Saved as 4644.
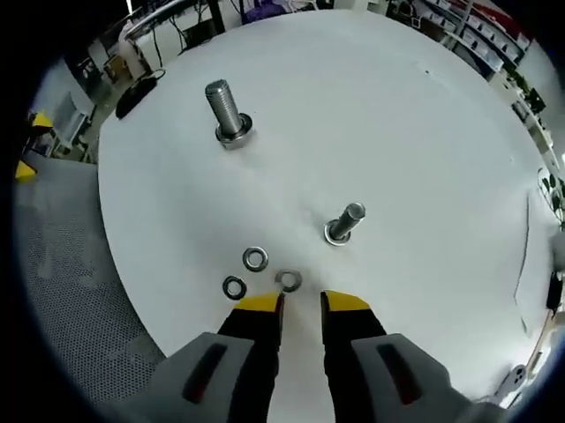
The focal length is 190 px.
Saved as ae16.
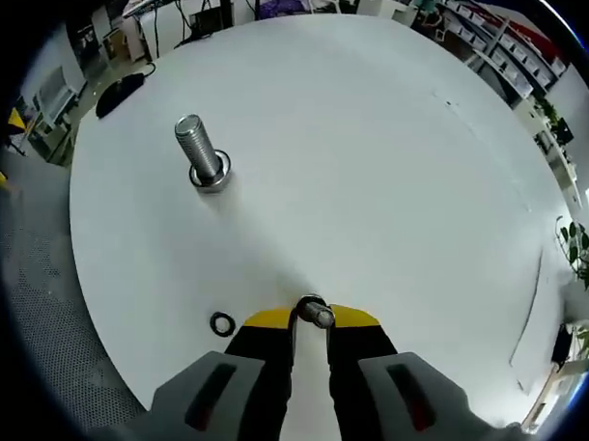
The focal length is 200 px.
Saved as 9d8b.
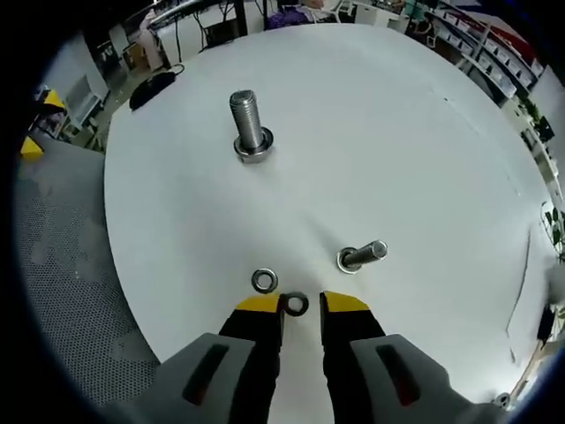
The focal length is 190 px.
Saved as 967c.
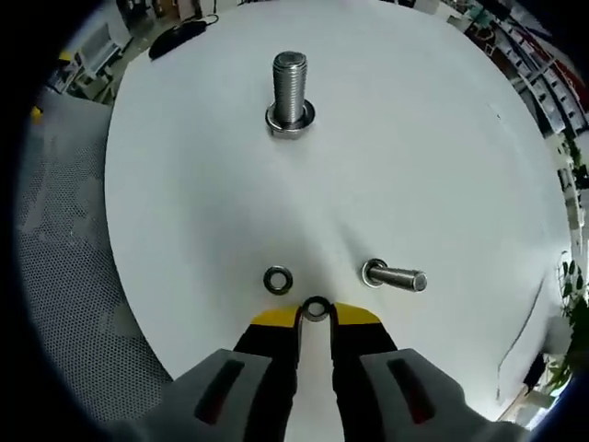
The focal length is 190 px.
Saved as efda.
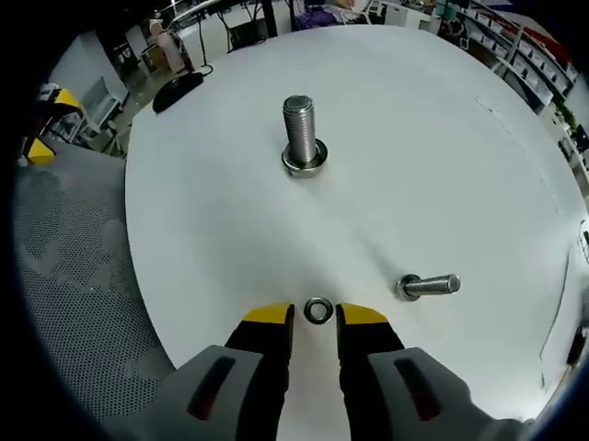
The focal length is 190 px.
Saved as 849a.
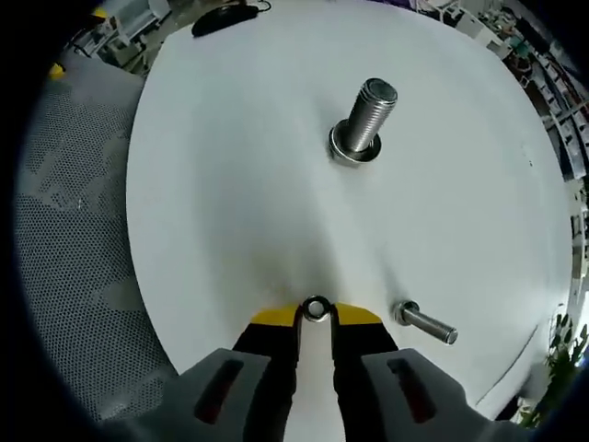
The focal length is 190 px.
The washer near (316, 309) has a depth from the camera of 122mm.
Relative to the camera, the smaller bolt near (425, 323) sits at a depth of 87mm.
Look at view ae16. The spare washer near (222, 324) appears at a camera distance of 126mm.
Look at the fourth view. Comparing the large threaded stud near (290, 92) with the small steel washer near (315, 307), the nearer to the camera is the large threaded stud.
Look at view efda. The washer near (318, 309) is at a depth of 122mm.
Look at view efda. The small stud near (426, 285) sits 88mm from the camera.
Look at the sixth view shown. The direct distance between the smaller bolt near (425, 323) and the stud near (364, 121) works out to 121mm.
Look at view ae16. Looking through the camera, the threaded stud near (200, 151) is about 119mm away.
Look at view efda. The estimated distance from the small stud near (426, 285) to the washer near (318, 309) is 72mm.
